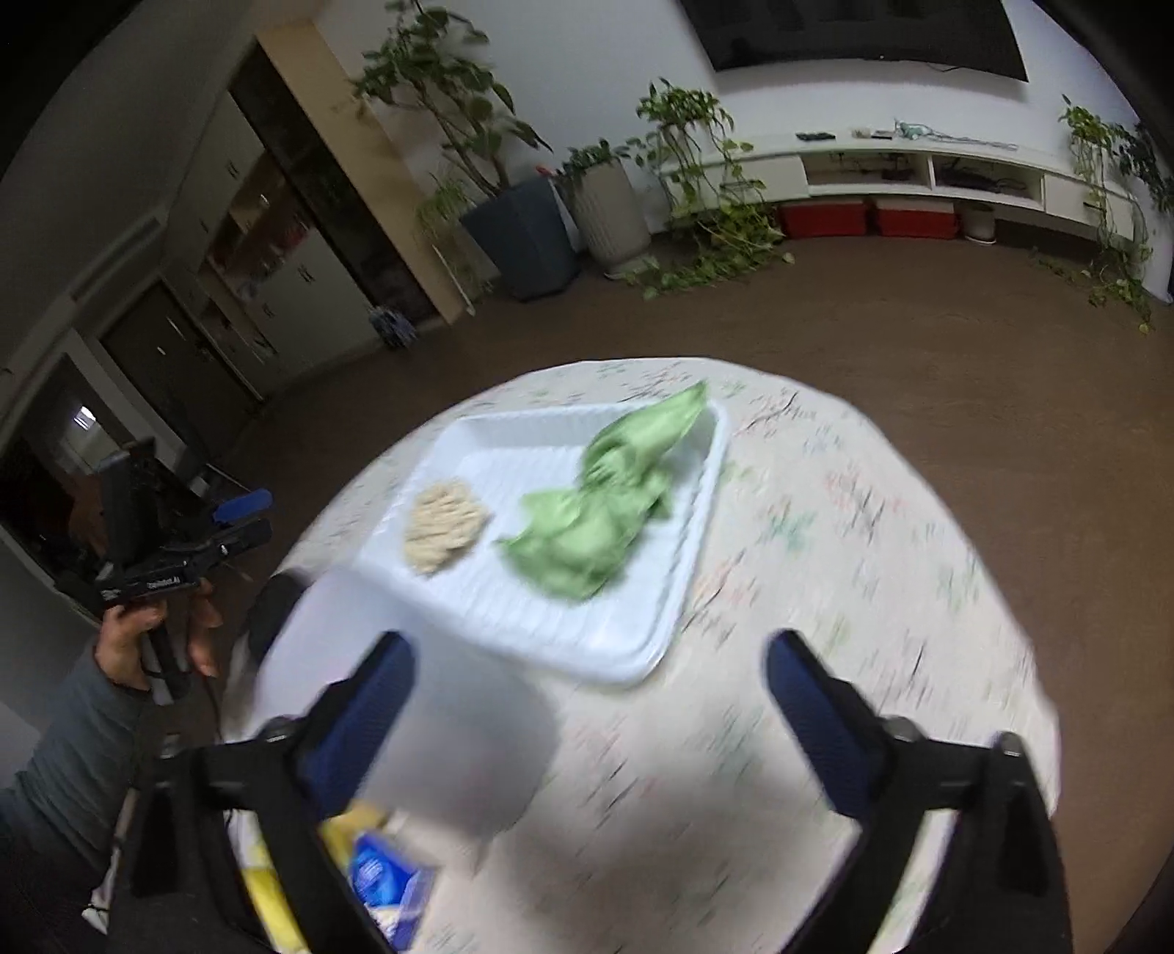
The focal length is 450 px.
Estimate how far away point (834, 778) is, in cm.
6.7
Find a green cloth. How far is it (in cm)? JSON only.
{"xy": [572, 548], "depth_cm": 24.9}
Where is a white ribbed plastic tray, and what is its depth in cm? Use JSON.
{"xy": [609, 637], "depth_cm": 25.2}
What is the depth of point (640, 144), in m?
1.299
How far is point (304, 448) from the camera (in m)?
2.219
